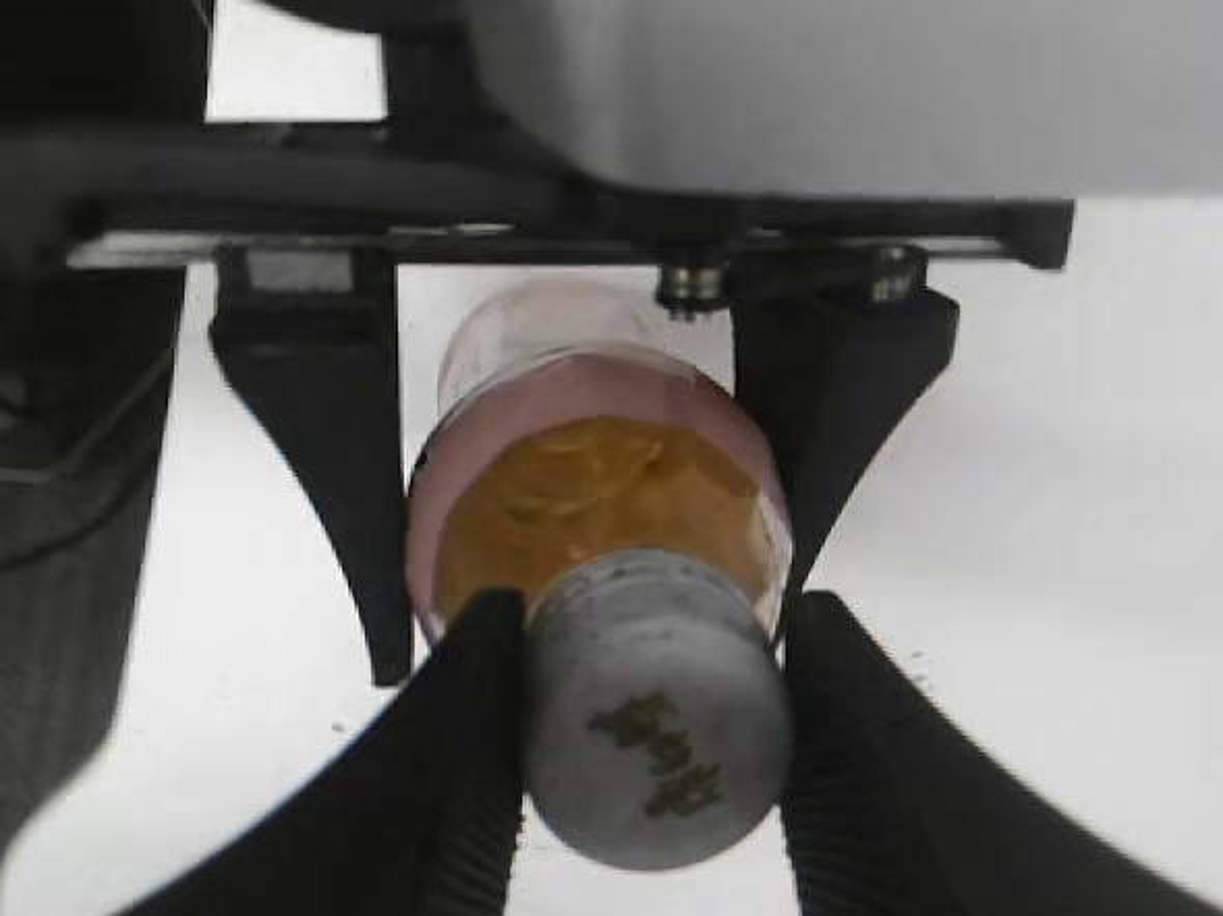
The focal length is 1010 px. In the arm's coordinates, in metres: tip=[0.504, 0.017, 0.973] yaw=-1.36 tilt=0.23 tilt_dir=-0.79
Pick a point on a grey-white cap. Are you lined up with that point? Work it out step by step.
Grey-white cap: at (660, 730)
Spot straight below the gripper: (658, 672)
Gap right in the image ≈ -0.003 m
Gap up in the image ≈ 0.003 m
Image right, in the arm's axes = (cos(yaw), sin(yaw)) = (cos(-1.36), sin(-1.36)) = (0.209, -0.978)
Image up, in the arm's axes = (-sin(yaw), cos(yaw)) = (0.978, 0.209)
Move = gap right * image right + gap up * image up = -0.003 * (0.209, -0.978) + 0.003 * (0.978, 0.209) = (0.002, 0.004) m
New position = tip + move = (0.504, 0.017) + (0.002, 0.004) = (0.506, 0.021) m
Length of the move = sqrt(0.002^2 + 0.004^2) = 0.004 m
Lined up (within 0.02 m)? 0.004 < 0.02, so yes
